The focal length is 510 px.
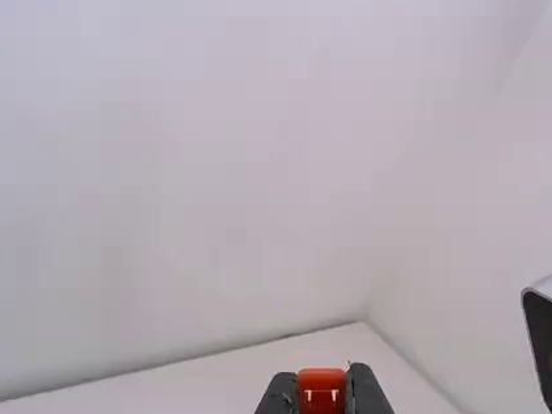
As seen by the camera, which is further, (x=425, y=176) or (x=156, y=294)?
(x=425, y=176)

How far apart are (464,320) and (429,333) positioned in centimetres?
8.0

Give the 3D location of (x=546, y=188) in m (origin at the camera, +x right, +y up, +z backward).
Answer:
(0.463, 0.033, -0.838)

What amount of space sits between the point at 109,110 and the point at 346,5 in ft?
0.96

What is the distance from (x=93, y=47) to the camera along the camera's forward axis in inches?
17.05

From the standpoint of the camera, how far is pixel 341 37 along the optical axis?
1.984 ft

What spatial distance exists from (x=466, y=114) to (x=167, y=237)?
23.54 inches

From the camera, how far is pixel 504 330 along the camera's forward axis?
87.3 centimetres

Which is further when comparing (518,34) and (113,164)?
(518,34)

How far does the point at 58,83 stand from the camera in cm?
43.1

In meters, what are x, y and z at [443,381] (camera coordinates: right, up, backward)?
(0.319, -0.333, -0.945)

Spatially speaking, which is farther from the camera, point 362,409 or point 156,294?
point 156,294

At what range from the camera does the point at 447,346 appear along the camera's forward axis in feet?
3.10

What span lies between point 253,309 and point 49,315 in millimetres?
314

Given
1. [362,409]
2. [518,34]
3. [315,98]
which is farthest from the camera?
[518,34]

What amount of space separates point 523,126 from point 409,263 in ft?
1.11

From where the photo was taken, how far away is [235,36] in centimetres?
51.3

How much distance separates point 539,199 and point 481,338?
27.1cm

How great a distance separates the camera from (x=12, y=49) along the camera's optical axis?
1.300ft

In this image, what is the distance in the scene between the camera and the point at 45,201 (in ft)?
1.57

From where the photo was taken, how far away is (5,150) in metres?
0.43

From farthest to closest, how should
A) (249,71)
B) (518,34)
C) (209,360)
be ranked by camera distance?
(518,34), (209,360), (249,71)

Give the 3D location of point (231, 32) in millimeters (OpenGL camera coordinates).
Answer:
(-43, 172, -508)
